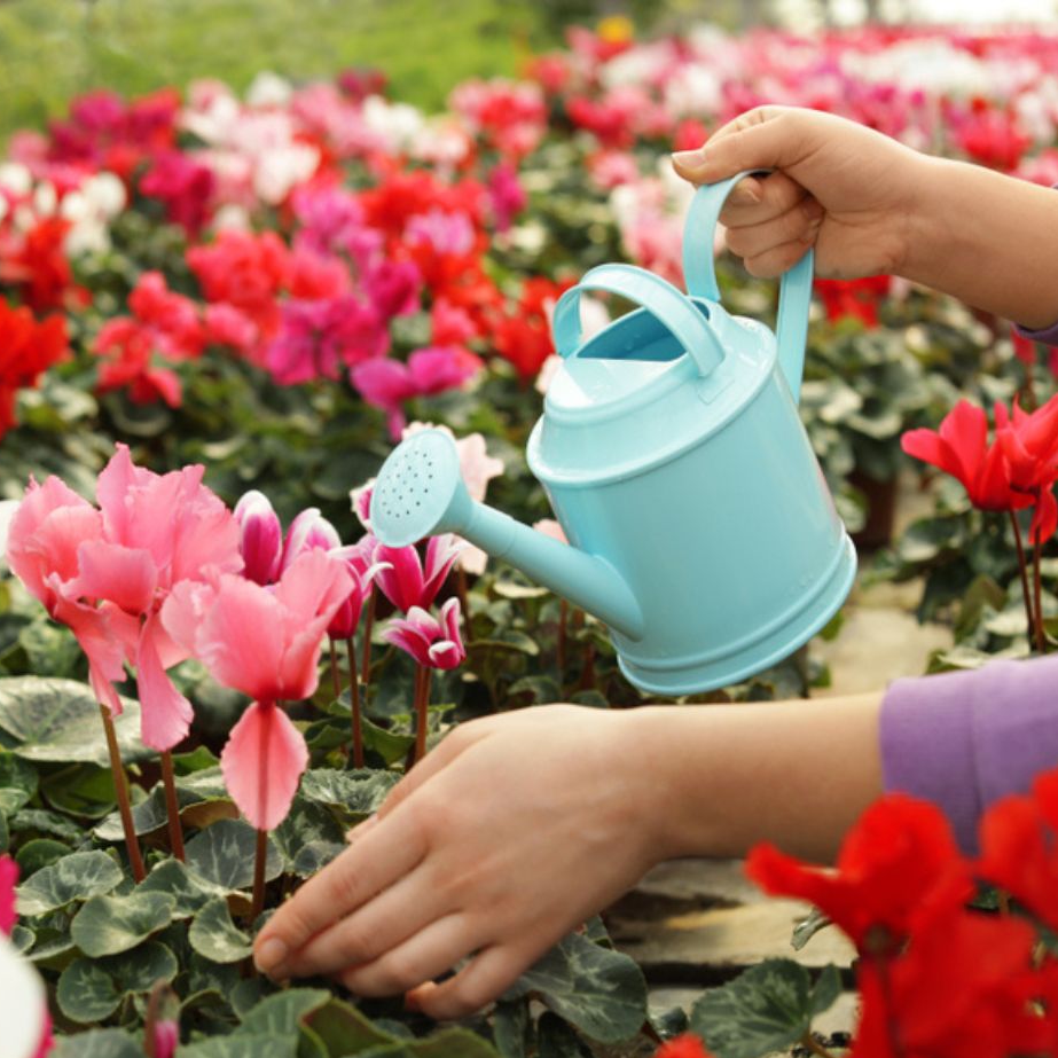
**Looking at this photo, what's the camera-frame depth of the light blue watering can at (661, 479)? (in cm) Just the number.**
115.5

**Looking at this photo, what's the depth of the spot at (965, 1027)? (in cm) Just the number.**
87.0

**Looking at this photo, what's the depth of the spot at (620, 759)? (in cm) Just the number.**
101.7

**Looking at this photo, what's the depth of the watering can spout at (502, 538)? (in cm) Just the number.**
113.3

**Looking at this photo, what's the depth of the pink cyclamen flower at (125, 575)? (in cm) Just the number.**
108.6

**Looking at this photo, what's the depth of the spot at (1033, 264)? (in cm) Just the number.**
136.8

